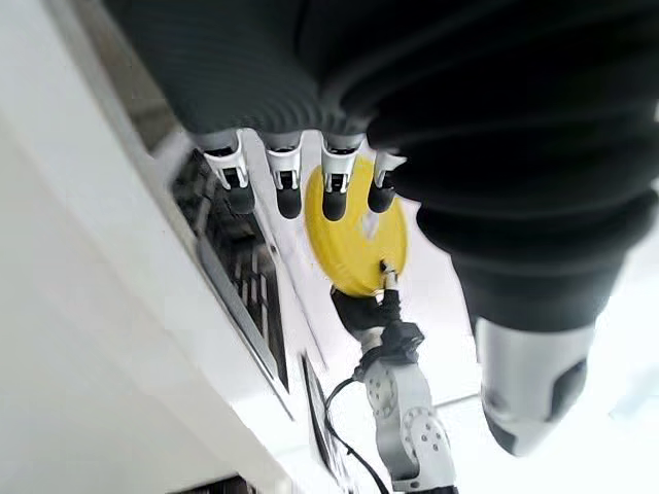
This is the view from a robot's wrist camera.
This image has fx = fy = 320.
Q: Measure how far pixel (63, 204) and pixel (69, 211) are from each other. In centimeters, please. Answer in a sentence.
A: They're about 0.4 cm apart.
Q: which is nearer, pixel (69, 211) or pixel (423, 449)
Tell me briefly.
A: Should be pixel (69, 211).
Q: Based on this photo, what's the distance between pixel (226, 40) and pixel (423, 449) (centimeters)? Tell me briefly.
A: About 39.1 cm apart.
